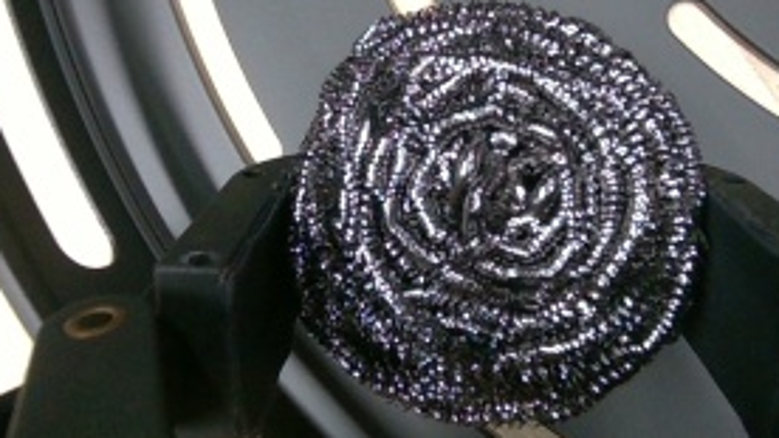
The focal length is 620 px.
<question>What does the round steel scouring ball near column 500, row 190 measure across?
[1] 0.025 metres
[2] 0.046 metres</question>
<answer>[2]</answer>
